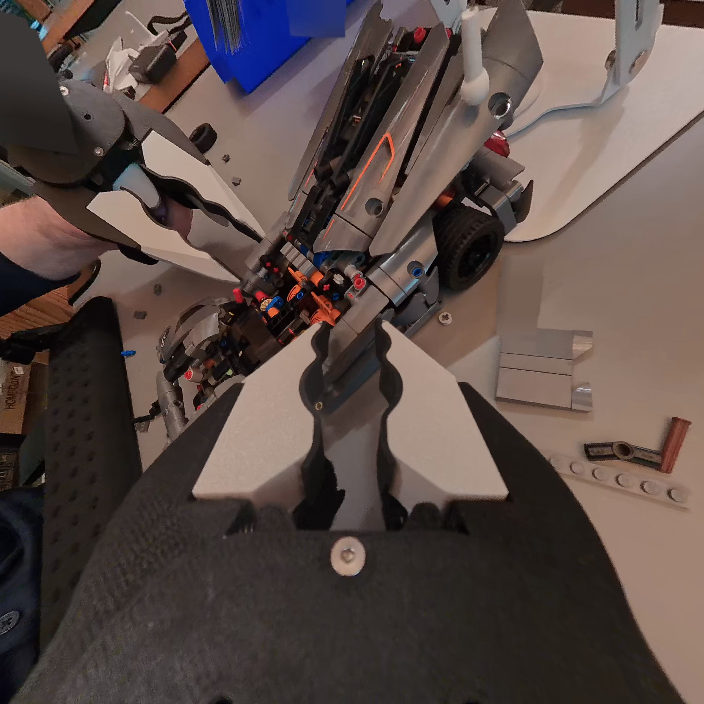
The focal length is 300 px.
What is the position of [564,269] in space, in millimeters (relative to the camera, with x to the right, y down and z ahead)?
(120, -47, 168)

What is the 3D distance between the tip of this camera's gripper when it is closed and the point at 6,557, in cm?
36.0

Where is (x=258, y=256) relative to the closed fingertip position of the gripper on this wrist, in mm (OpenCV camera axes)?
(-64, -50, 48)

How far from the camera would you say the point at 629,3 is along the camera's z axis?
13.7 cm

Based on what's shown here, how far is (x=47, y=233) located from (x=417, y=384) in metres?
0.35

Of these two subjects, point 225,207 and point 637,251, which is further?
point 225,207

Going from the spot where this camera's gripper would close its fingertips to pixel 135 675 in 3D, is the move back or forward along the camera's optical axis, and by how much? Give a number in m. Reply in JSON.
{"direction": "back", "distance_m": 0.115}

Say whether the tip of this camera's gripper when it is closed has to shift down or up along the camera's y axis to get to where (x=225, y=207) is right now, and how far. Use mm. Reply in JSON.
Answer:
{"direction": "up", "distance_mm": 88}

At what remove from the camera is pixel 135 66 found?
0.53 m

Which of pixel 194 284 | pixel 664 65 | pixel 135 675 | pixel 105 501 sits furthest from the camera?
pixel 194 284

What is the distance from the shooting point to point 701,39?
0.18 meters

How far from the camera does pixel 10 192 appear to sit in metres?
2.87

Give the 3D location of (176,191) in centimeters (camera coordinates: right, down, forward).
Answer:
(-13.1, -12.0, 22.0)

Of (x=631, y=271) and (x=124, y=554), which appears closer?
(x=124, y=554)

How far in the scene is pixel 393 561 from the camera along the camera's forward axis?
0.160ft

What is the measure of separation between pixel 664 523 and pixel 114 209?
0.34 meters

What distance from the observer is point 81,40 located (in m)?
1.16

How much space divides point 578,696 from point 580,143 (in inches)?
10.07

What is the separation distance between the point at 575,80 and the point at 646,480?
0.821ft

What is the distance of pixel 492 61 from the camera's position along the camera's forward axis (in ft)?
0.37

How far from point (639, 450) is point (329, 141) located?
0.20 metres

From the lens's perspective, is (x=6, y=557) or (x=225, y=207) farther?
(x=6, y=557)

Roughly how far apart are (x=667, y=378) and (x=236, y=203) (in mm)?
269

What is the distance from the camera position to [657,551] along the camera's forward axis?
0.12m

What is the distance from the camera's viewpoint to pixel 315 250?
0.15 m

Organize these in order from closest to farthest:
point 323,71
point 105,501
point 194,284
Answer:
1. point 105,501
2. point 194,284
3. point 323,71

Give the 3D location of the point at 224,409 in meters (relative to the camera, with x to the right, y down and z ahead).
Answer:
(-0.036, 0.016, 0.083)
